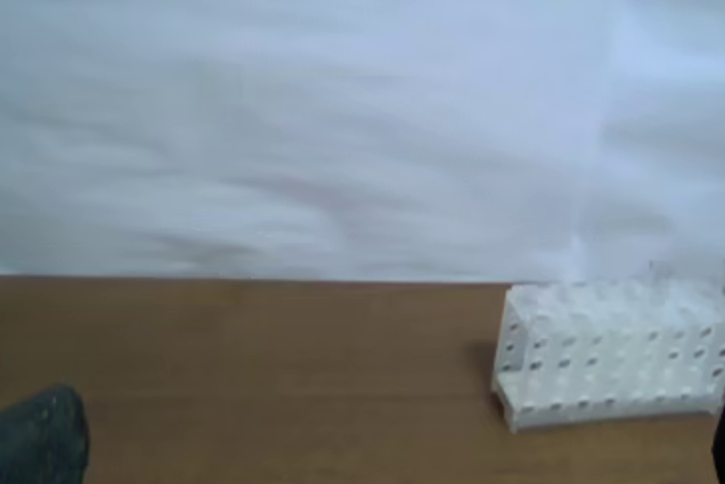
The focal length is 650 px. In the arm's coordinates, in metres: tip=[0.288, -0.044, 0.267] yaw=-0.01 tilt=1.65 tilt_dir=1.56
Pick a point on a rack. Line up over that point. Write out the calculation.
Rack: pixel (622, 355)
Spot straight below the gripper: below the picture
Offset right in the picture ≈ 0.172 m
Offset up in the picture ≈ 0.321 m
Picture right, in the arm's axes = (cos(yaw), sin(yaw)) = (cos(-0.01), sin(-0.01)) = (1.000, -0.010)
Picture up, in the arm's axes = (-sin(yaw), cos(yaw)) = (0.010, 1.000)
Move = offset right × picture right + offset up × picture up = 0.172 × (1.000, -0.010) + 0.321 × (0.010, 1.000) = (0.175, 0.319) m
New position = tip + move = (0.288, -0.044) + (0.175, 0.319) = (0.463, 0.275) m
Distance to move = √(0.175² + 0.319²) = 0.364 m
Already lined up (within 0.02 m)? 0.364 ≥ 0.02, so no
